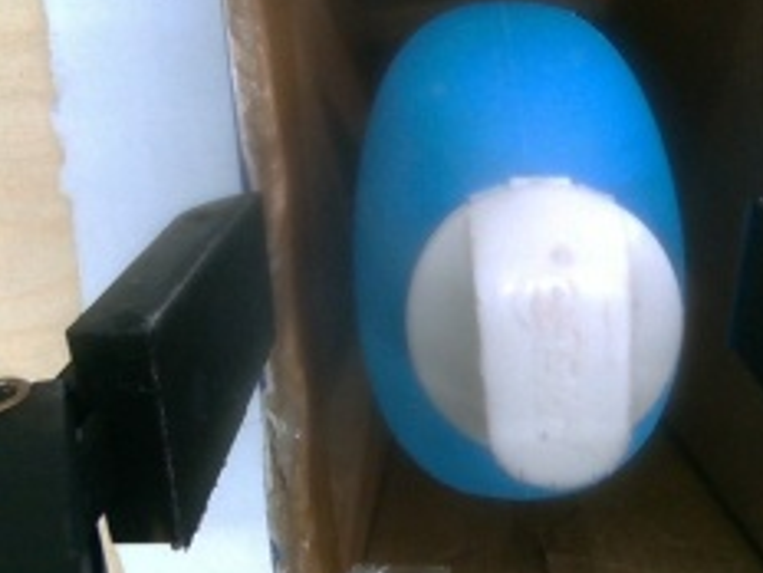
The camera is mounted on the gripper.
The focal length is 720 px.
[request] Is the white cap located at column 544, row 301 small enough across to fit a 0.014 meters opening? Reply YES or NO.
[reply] NO
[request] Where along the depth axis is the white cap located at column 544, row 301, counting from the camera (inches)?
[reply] 2.9
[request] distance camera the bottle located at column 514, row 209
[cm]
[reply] 8.1
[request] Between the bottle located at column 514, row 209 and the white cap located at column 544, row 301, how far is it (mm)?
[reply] 12
